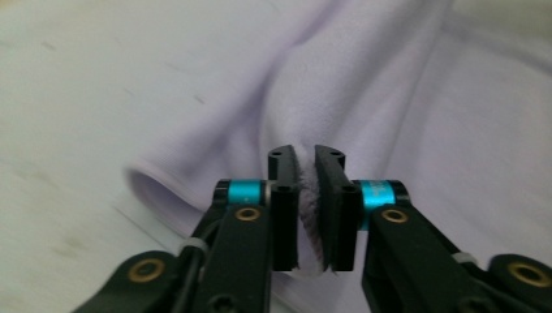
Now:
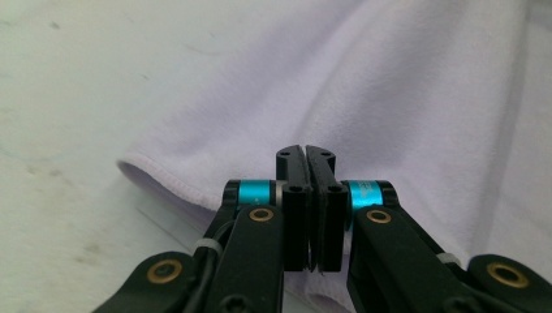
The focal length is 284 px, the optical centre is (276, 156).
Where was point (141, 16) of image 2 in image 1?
[129, 39]
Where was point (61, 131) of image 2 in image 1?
[50, 139]
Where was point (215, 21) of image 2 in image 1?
[196, 44]
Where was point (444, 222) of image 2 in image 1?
hidden
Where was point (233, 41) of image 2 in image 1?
[212, 61]
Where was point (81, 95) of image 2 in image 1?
[70, 108]
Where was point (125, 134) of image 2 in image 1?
[108, 143]
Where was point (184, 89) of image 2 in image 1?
[164, 103]
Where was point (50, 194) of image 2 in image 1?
[35, 195]
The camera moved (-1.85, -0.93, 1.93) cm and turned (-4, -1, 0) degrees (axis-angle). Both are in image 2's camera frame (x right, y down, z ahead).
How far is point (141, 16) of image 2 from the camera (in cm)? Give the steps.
Match in image 1: (129, 39)
Lens distortion: small
Corrected for the turn = (129, 39) rotated by (4, 1, 0) degrees = (131, 16)
Parallax in x = 131 - 141 = -10 px
Pixels from centre = 131 - 276 = -145 px
Depth = (focal length * move right - pixels from centre * move ahead) / parallax = (284 * (-1.85) - (-145) * 1.93) / (-10) = (-525.4 - (-279.85)) / (-10) = -245.55 / (-10) = 24.6 cm
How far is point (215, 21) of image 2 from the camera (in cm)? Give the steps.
Match in image 1: (196, 44)
Lens distortion: small
Corrected for the turn = (196, 44) rotated by (4, 1, 0) degrees = (199, 21)
Parallax in x = 199 - 215 = -16 px
Pixels from centre = 199 - 276 = -77 px
Depth = (focal length * move right - pixels from centre * move ahead) / parallax = (284 * (-1.85) - (-77) * 1.93) / (-16) = (-525.4 - (-148.61)) / (-16) = -376.79 / (-16) = 23.5 cm
